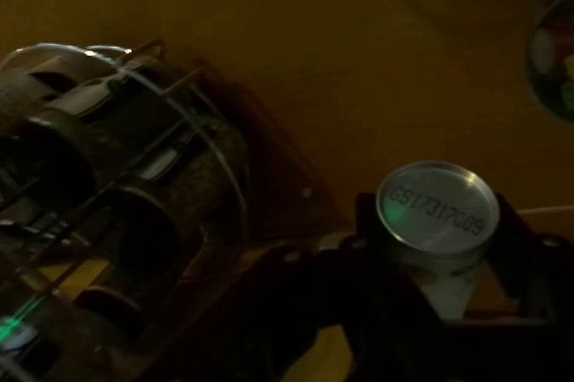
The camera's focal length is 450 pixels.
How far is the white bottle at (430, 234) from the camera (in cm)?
13.8
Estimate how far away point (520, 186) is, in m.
0.241
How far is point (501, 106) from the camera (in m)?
0.219
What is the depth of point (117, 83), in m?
0.216
